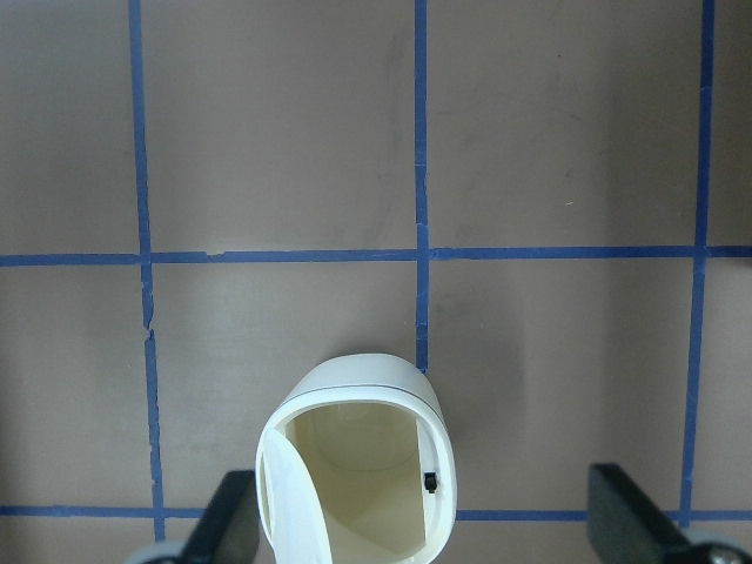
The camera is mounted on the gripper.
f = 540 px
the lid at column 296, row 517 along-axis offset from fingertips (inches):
7
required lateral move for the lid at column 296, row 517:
left
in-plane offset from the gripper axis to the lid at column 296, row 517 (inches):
left 3; down 4
